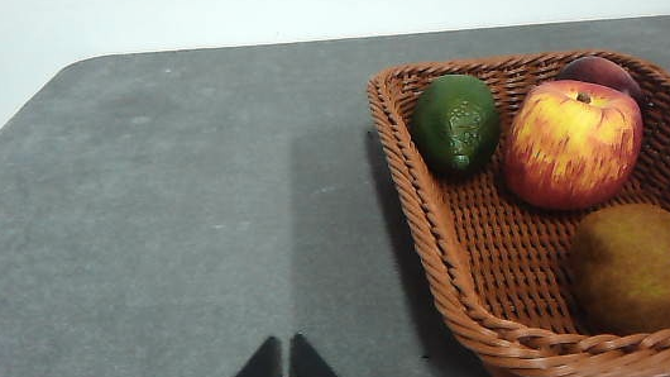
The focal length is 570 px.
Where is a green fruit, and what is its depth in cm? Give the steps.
Position in the image: (454, 123)
Edge pixels: (432, 81), (482, 170)
Size in the image = sqrt((482 - 432)**2 + (170 - 81)**2) = 102 px
Actual size ~ 6.8 cm
Depth = focal length * actual size / size in the image = 570 * 6.8 / 102 = 38.0 cm
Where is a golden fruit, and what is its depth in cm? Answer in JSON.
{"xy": [632, 270], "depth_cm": 23.7}
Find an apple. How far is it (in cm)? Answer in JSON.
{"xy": [570, 144], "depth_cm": 30.3}
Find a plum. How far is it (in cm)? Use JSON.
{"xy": [599, 70], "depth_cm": 36.6}
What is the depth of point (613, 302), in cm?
24.0
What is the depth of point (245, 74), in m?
0.62
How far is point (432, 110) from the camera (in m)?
0.36
